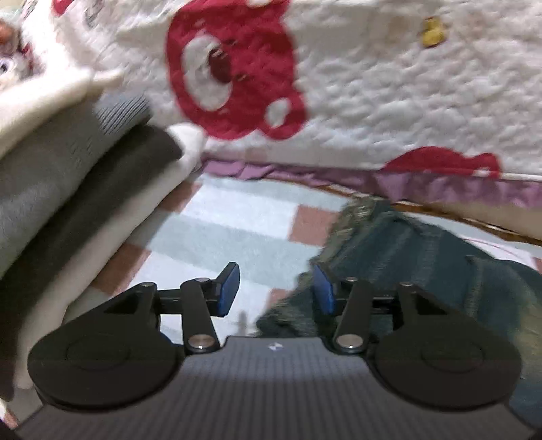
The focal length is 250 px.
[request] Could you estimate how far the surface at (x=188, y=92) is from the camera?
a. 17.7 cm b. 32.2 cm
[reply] b.
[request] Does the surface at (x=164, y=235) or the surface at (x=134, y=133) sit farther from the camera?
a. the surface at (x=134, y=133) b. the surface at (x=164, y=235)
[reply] b.
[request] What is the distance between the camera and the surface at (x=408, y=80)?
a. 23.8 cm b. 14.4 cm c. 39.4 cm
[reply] a.
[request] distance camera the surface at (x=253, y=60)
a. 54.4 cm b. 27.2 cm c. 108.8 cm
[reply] b.
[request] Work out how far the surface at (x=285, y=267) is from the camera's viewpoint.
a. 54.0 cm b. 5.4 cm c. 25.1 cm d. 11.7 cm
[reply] c.
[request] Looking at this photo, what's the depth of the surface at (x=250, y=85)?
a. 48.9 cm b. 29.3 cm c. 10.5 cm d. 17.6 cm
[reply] b.
